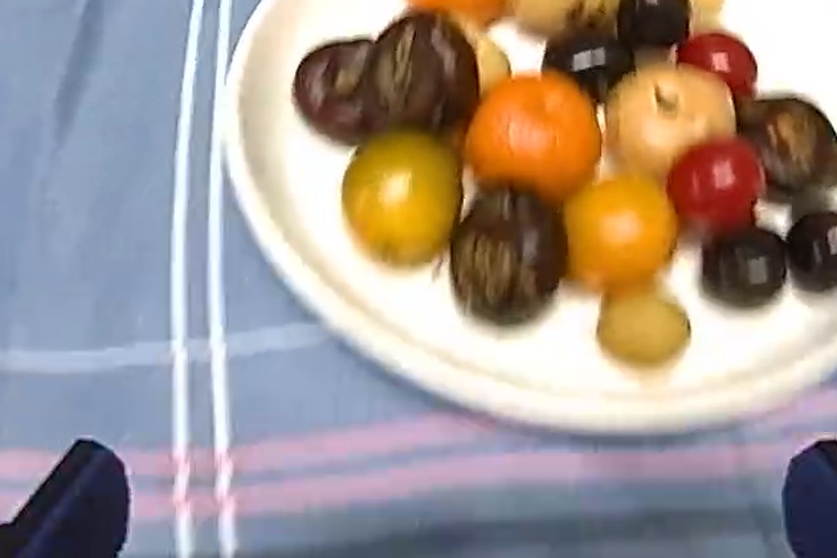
A slot cut to match the width of the tan round fruit near x=640, y=325 is used for the white plate near x=464, y=367. Is the slot too wide or too narrow for it?
Too narrow.

If the arm reached for the image centre instead of the tan round fruit near x=640, y=325, which way would it be off from the tan round fruit near x=640, y=325, right or left?
Left.

After a horizontal flip (left swapped with right), which half of the image would the tan round fruit near x=640, y=325 be in, left or right?
Left.

Holding which one near the lens would still let the robot see more of the scene, the tan round fruit near x=640, y=325 or the white plate near x=464, y=367?
The tan round fruit.

